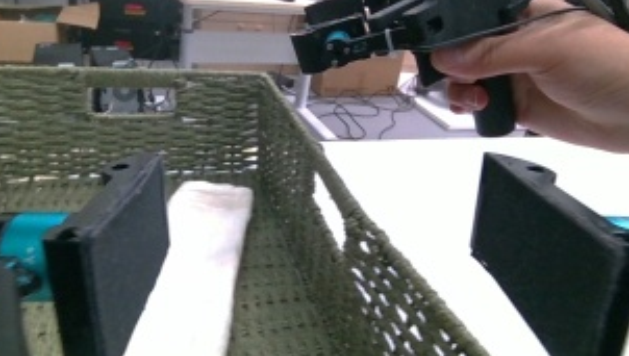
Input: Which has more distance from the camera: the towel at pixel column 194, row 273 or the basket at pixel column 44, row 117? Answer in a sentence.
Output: Depth comparison of the basket at pixel column 44, row 117 and the towel at pixel column 194, row 273: the farther is the basket.
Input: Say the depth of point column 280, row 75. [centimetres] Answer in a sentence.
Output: In this image, the depth of point column 280, row 75 is roughly 262.2 centimetres.
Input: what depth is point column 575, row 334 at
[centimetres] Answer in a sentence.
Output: Point column 575, row 334 lies at roughly 7.6 centimetres from the camera.
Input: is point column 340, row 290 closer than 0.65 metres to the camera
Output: yes
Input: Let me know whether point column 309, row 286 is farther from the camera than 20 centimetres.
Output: yes
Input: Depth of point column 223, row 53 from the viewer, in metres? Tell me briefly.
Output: Point column 223, row 53 is at a depth of 1.989 metres.
